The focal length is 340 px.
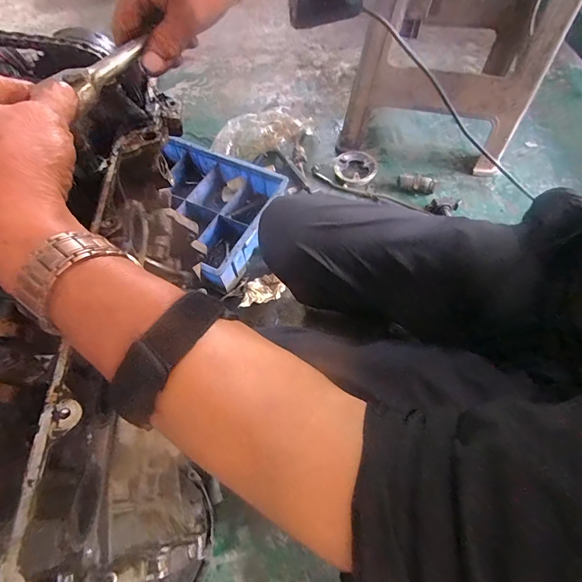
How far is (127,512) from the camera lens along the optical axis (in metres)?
0.390

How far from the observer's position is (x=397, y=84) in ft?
2.645

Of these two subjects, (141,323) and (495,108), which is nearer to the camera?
(141,323)

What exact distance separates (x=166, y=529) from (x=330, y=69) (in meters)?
1.425

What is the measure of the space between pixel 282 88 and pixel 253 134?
35.2 cm

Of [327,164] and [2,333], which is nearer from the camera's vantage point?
[2,333]

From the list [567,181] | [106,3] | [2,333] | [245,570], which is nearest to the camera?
[2,333]

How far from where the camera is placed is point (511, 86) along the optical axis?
2.477 feet

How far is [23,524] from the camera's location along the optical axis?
176mm

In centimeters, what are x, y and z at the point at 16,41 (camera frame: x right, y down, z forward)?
(-22.0, -20.0, 27.4)

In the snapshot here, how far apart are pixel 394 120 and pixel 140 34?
0.909 meters

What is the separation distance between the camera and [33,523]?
0.178m

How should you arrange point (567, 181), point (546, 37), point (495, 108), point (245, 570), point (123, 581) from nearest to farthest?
point (123, 581)
point (245, 570)
point (546, 37)
point (495, 108)
point (567, 181)

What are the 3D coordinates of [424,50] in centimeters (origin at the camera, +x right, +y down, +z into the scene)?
(47.6, -85.9, 121.8)

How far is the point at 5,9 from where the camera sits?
51.06 inches

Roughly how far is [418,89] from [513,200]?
0.363 meters

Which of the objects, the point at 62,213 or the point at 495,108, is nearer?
the point at 62,213

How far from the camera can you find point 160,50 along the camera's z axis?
0.904 ft

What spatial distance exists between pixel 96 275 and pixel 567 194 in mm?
479

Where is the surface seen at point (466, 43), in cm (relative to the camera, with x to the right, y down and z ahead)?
(62.3, -87.9, 121.4)

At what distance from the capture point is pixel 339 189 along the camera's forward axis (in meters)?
0.932

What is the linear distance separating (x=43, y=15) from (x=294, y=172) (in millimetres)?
1322

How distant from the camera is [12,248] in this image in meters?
0.158
